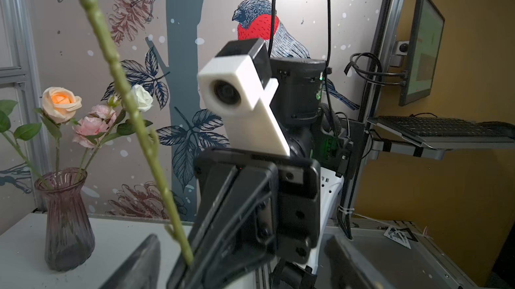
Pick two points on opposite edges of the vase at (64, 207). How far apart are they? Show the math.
Real span ≈ 22.9 cm
Edge pixels: (59, 171), (73, 268)
Span in pixels = sqrt((73 - 59)^2 + (268 - 171)^2) = 98 px
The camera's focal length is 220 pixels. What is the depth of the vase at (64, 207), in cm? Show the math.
Depth = focal length * real span / span in pixels = 220 * 22.9 / 98 = 51.4 cm
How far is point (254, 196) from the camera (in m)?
0.14
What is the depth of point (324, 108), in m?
0.26
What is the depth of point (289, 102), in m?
0.22
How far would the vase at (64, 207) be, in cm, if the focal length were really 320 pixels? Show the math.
Depth = focal length * real span / span in pixels = 320 * 22.9 / 98 = 74.8 cm
